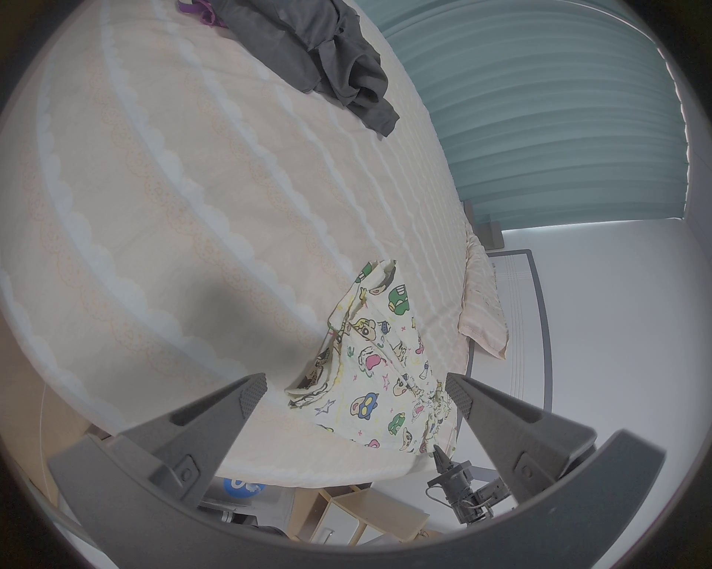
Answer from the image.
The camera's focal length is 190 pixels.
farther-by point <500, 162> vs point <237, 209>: 904 mm.
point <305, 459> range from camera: 158 mm.
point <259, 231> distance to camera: 148 mm.
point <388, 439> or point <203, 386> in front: Point <203, 386>.
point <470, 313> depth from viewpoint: 750 mm.
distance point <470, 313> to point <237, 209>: 873 mm.
